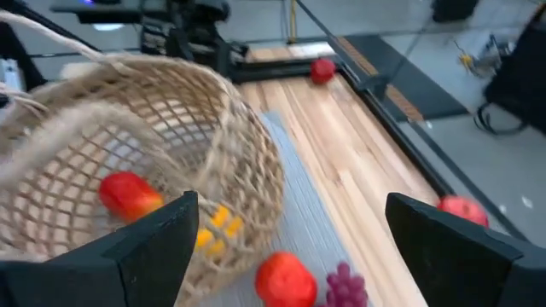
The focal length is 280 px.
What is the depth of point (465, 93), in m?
2.313
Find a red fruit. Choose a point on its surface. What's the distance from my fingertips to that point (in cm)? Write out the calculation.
Where the fingertips would meet: at (297, 202), depth ≈ 10.9 cm
Red fruit: at (128, 195), depth ≈ 38.2 cm
Ahead = object depth - fingertip depth = 38.2 - 10.9 = 27.3 cm
Right of the fingertips ≈ -20.8 cm
Down from the fingertips ≈ 3.7 cm
Straight-line distance = √(ahead² + right² + down²) = √(27.3² + (-20.8)² + 3.7²) = 34.5 cm
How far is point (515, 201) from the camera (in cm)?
155.5
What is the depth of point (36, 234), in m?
0.352
